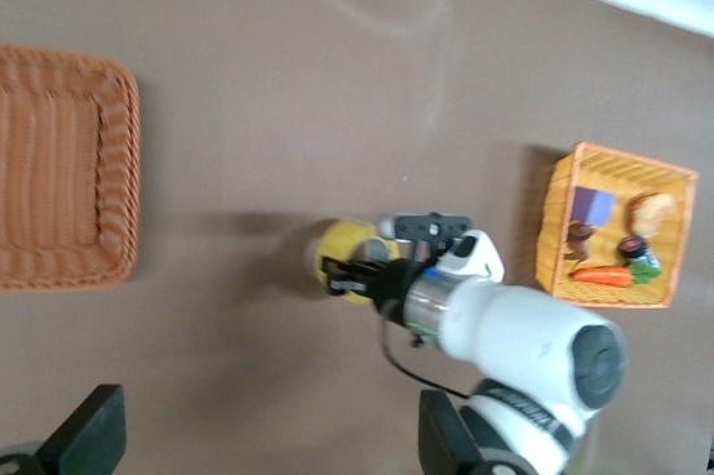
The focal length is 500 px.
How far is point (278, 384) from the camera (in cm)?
72.3
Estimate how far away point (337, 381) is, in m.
0.766
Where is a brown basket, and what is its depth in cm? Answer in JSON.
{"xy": [14, 138], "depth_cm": 53.8}
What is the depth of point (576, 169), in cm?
81.2
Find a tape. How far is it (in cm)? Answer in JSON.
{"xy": [345, 238], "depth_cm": 65.6}
